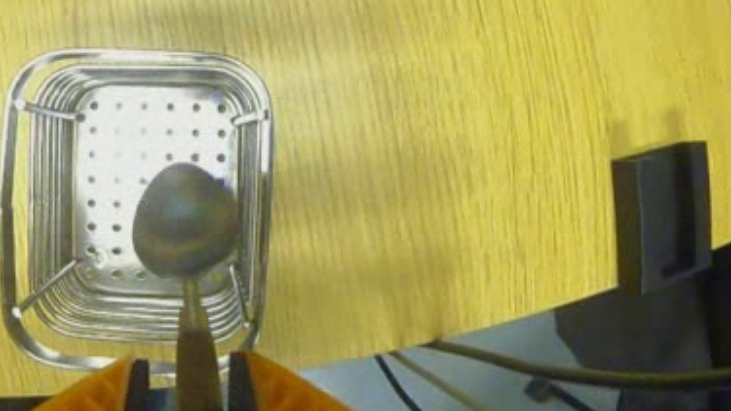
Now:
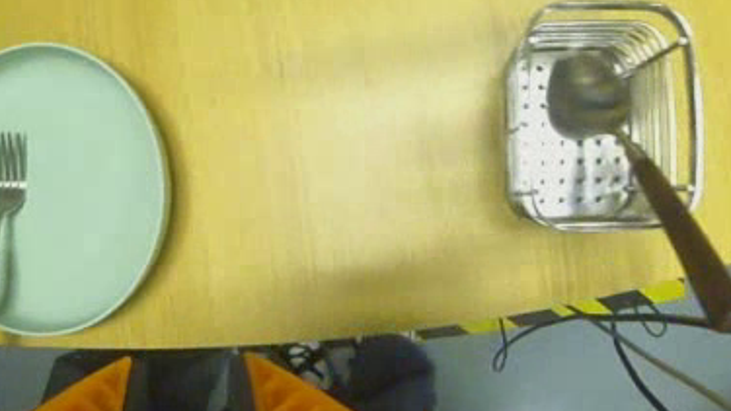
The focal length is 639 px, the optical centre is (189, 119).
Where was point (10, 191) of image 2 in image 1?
out of view
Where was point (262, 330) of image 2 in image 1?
out of view
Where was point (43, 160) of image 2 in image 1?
out of view
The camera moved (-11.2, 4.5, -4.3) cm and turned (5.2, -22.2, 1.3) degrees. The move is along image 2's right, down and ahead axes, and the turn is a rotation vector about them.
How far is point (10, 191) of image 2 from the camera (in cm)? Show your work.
Match in image 1: out of view, so can't triangulate
Estimated depth ≈ 41.0 cm
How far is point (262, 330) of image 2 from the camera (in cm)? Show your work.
Match in image 1: out of view, so can't triangulate
Estimated depth ≈ 34.6 cm
